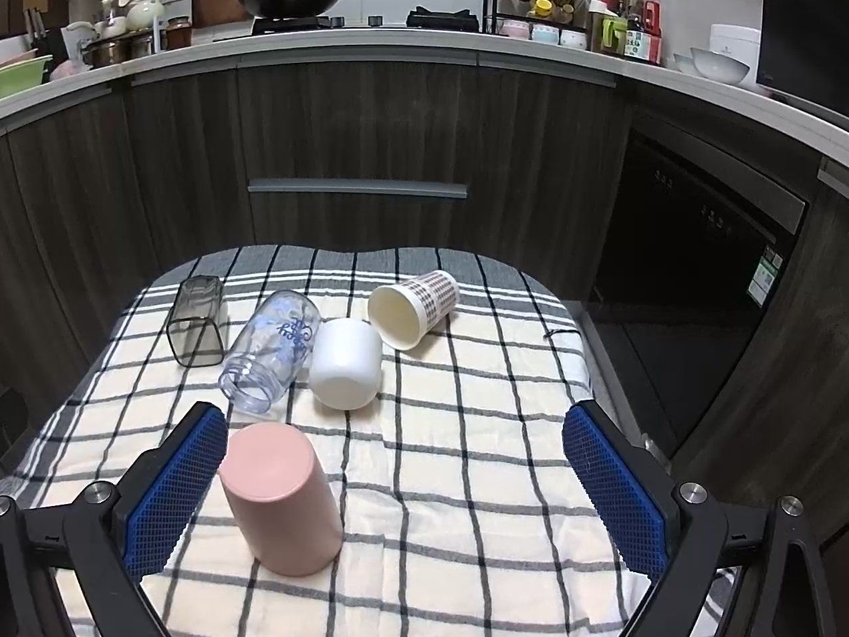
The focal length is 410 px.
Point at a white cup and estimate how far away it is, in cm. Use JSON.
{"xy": [345, 363], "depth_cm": 34.7}
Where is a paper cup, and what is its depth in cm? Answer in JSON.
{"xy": [405, 309], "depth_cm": 42.0}
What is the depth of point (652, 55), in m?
0.775
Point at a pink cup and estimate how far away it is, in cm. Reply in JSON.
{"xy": [275, 484], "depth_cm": 19.7}
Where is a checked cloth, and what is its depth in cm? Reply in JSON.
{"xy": [479, 575], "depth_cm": 24.0}
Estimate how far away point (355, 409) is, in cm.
36.5
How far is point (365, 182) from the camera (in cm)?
103.6
